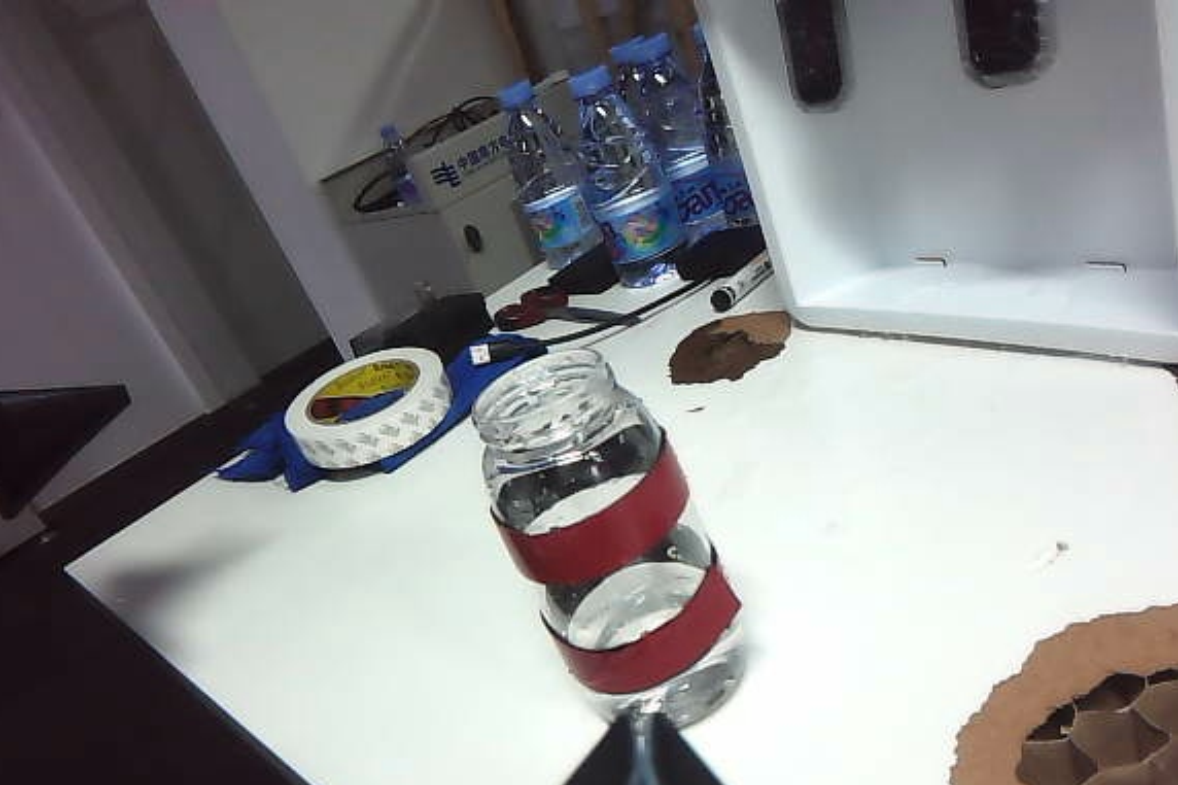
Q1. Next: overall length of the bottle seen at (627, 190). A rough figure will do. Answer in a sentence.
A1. It measures roughly 16 cm.

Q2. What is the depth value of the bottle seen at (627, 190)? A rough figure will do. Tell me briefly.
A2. 74 cm from the camera.

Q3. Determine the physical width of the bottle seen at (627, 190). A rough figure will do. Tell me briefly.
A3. 6 cm or so.

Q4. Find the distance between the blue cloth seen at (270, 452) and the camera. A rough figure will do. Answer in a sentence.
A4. It's about 72 cm away.

